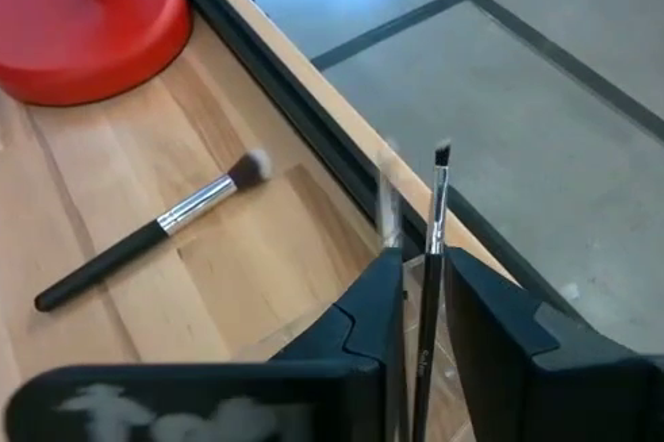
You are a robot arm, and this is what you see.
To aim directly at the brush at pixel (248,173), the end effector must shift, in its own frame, down.
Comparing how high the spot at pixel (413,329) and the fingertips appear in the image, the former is lower.
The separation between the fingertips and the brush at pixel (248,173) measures 6.9 in.
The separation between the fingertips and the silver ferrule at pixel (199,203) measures 7.3 in.
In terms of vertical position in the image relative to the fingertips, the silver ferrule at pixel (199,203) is further up.
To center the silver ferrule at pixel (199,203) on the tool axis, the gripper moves 4.7 in left and 1.5 in down.
